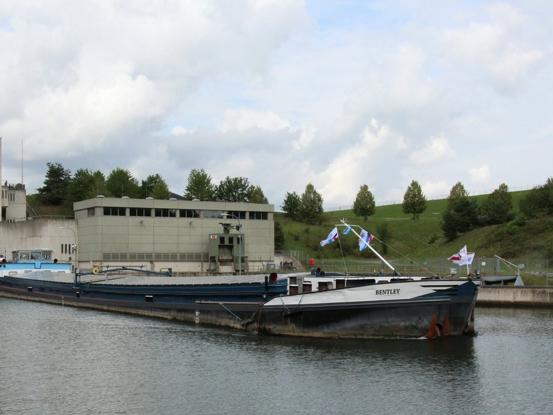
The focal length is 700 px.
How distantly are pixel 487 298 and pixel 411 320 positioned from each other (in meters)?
26.0

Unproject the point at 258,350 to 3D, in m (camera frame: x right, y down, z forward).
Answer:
(-0.89, 6.93, 33.93)

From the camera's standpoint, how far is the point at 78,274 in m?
61.8

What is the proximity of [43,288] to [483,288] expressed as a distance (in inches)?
1569

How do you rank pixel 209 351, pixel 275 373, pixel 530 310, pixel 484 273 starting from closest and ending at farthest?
1. pixel 275 373
2. pixel 209 351
3. pixel 530 310
4. pixel 484 273

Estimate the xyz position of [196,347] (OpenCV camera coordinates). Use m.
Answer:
(-4.05, 7.07, 35.13)

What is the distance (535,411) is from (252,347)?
15.1 metres

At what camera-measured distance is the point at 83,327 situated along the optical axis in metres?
44.3

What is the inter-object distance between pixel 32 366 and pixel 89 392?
20.1ft

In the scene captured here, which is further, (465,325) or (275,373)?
(465,325)

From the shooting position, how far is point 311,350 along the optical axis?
110 feet

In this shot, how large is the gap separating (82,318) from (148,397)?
2674cm

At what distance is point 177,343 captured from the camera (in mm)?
36469

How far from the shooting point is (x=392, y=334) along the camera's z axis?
117ft

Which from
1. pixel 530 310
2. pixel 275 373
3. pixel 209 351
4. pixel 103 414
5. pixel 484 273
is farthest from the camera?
pixel 484 273

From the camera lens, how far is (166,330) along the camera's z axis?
42018 mm

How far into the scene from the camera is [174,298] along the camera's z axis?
47415 mm

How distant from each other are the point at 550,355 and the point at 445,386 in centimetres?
944

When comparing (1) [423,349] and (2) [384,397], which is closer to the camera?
(2) [384,397]

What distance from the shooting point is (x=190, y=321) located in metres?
45.8

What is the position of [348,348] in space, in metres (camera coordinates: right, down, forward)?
(3.45, 6.77, 33.73)

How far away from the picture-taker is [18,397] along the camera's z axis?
24485 millimetres

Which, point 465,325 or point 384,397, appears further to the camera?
point 465,325
